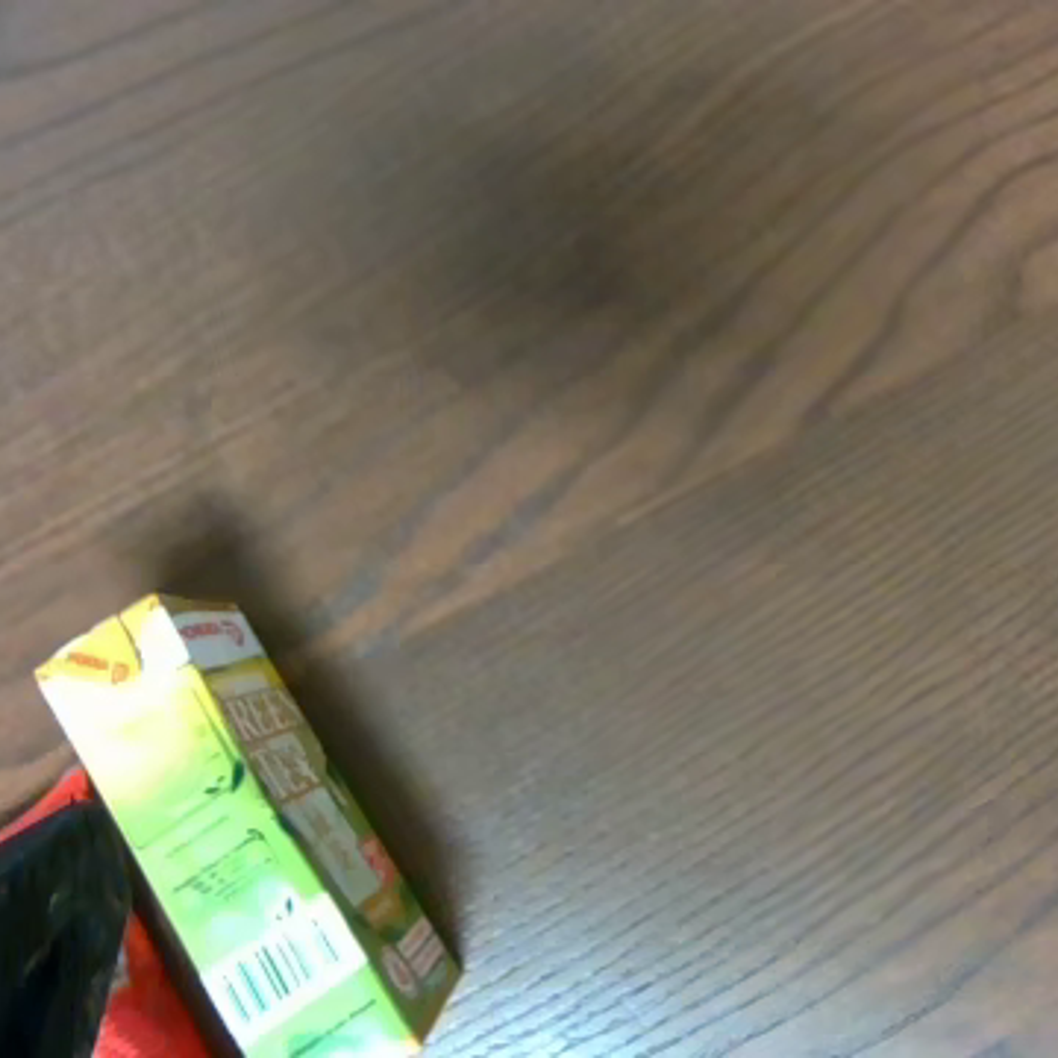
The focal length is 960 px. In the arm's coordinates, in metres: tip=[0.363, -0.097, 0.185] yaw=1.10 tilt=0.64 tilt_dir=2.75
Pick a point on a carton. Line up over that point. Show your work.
Carton: at (324, 965)
Where the gripper would land: (619, 776)
Error right in the picture ~ -0.069 m
Error up in the picture ~ -0.043 m
Picture right, in the arm's axes = (cos(yaw), sin(yaw)) = (cos(1.10), sin(1.10)) = (0.454, 0.891)
Picture up, in the arm's axes = (-sin(yaw), cos(yaw)) = (-0.891, 0.454)
Move = error right * picture right + error up * picture up = -0.069 * (0.454, 0.891) + (-0.043) * (-0.891, 0.454) = (0.007, -0.081) m
Target = tip + move = (0.363, -0.097) + (0.007, -0.081) = (0.370, -0.178) m
Length of the move = sqrt(0.007**2 + (-0.081)**2) = 0.081 m
Already lined up (within 0.02 m)? 0.081 >= 0.02, so no
